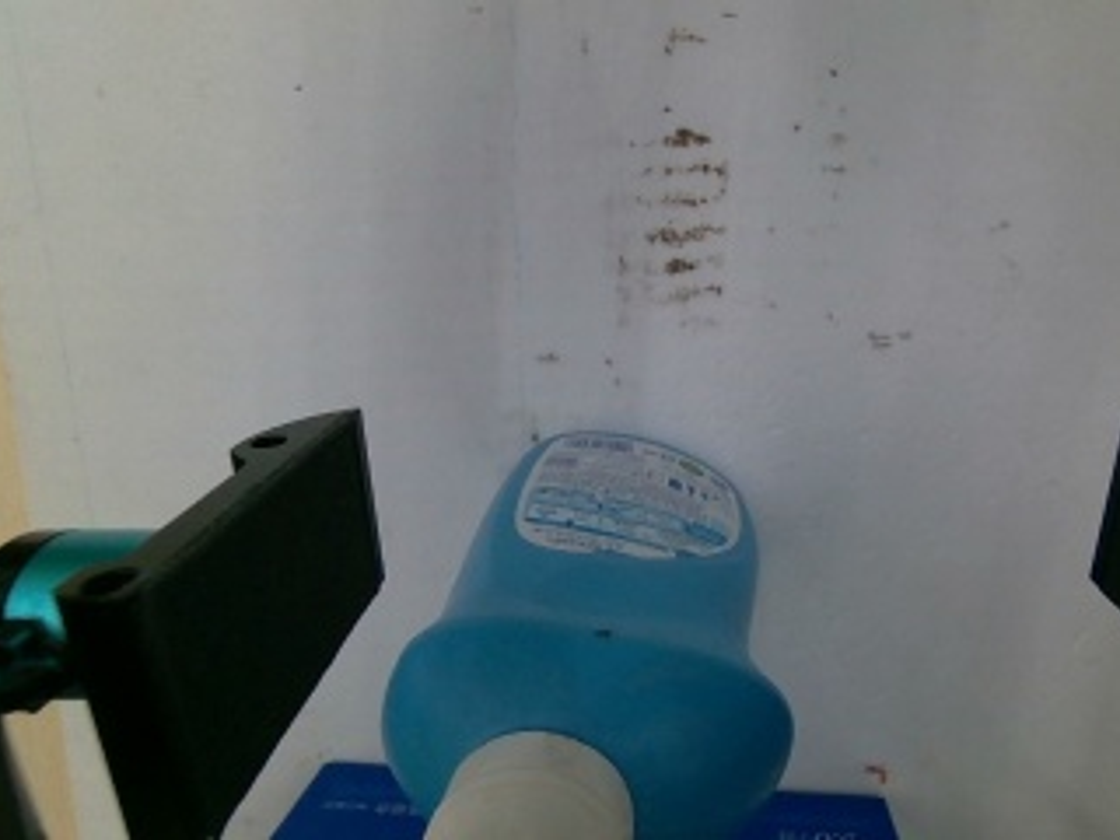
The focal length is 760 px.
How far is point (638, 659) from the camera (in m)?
0.142
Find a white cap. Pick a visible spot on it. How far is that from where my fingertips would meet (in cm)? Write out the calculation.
Where the fingertips would meet: at (733, 470), depth ≈ 11.4 cm
White cap: at (537, 789), depth ≈ 11.6 cm
Ahead = object depth − fingertip depth = 11.6 − 11.4 = 0.2 cm
Right of the fingertips ≈ -3.0 cm
Down from the fingertips ≈ 4.9 cm
Distance = √(ahead² + right² + down²) = √(0.2² + (-3.0)² + 4.9²) = 5.7 cm
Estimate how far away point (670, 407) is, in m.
0.296
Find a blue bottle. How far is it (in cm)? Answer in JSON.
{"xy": [582, 705], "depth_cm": 13.3}
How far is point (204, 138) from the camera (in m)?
0.276
